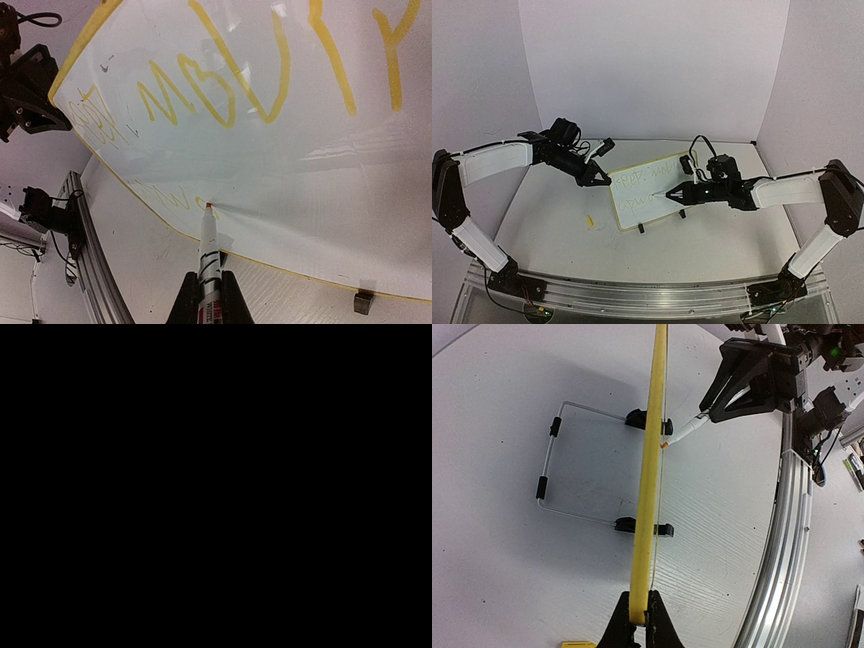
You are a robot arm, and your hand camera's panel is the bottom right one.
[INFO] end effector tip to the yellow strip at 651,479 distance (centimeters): 6
